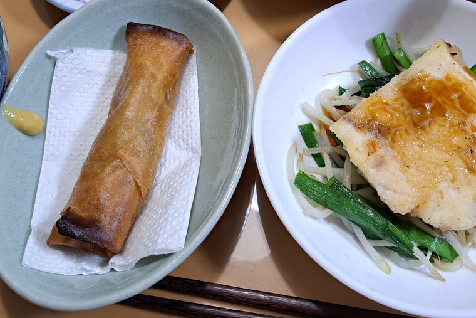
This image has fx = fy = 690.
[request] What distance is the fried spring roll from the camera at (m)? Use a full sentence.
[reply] The fried spring roll lies at roughly 0.384 m from the camera.
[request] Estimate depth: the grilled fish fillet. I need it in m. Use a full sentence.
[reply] Seen from the camera, the grilled fish fillet lies at a depth of 0.372 m.
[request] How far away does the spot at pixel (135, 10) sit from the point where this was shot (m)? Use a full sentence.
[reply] The camera depth at the spot at pixel (135, 10) is 0.441 m.
